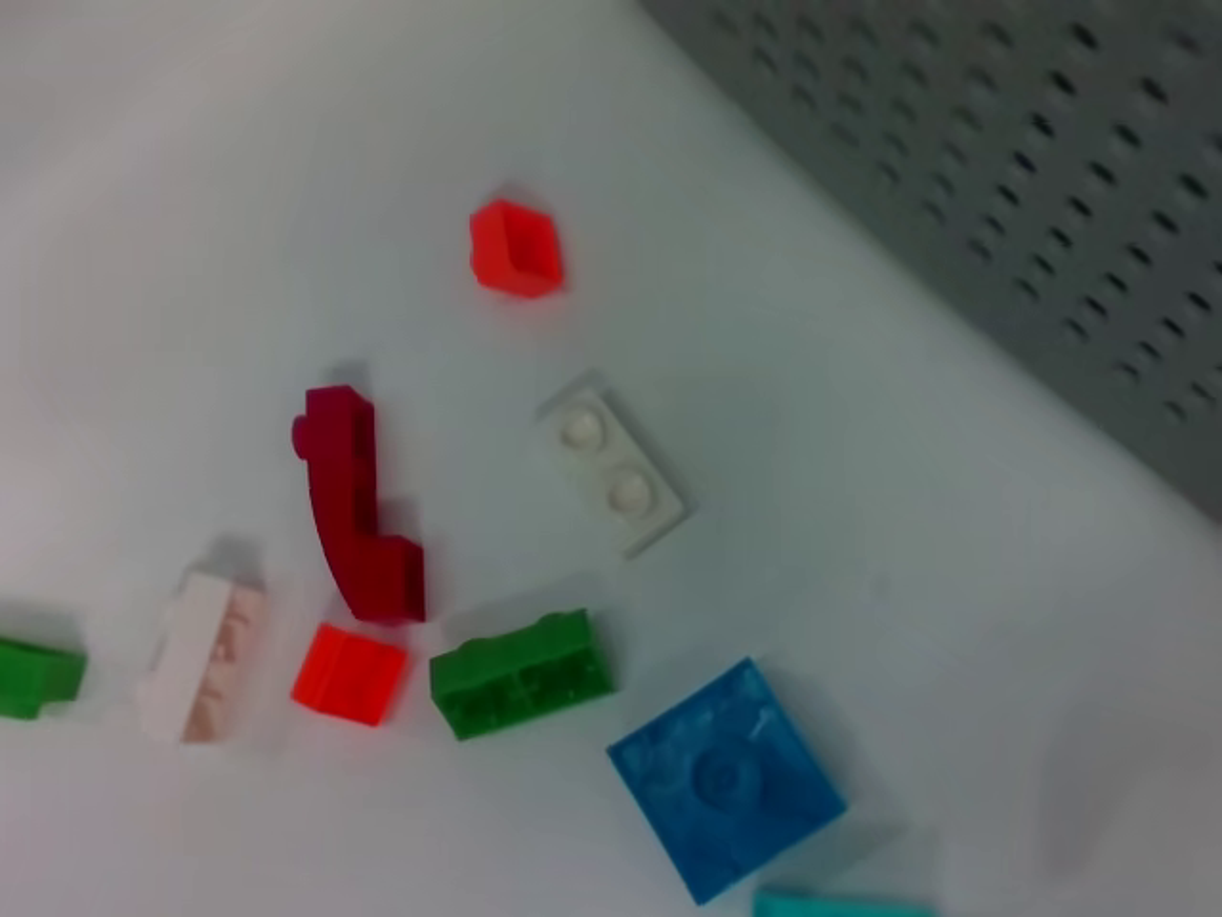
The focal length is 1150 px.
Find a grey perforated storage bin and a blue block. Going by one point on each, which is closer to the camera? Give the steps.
Grey perforated storage bin: at (1028, 148), depth ≈ 15.9 cm
Blue block: at (722, 774), depth ≈ 21.0 cm
Depths: 15.9 < 21.0
Answer: grey perforated storage bin
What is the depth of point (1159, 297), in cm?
16.4
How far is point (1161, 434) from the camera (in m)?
0.20
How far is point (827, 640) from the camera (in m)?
0.22
